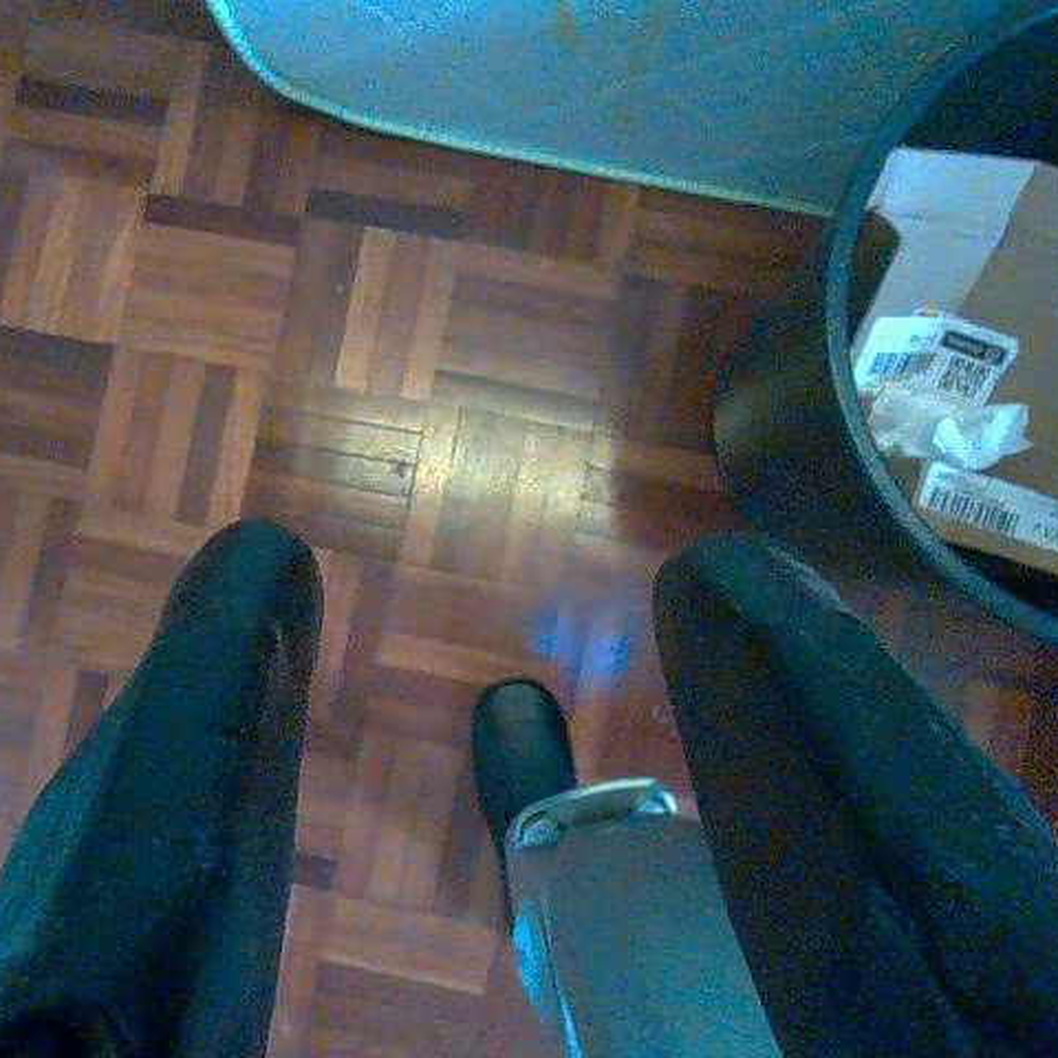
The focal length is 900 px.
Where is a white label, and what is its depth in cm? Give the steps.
Position in the image: (992, 505)
Edges: (990, 532), (1007, 482)
Span in the image = sqrt((1007 - 990)^2 + (532 - 482)^2) = 53 px
Physical span: about 2.8 cm
Depth = focal length * physical span / span in the image = 900 * 2.8 / 53 = 47.5 cm
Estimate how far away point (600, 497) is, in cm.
66.7
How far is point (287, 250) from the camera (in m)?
0.69
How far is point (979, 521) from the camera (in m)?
0.48
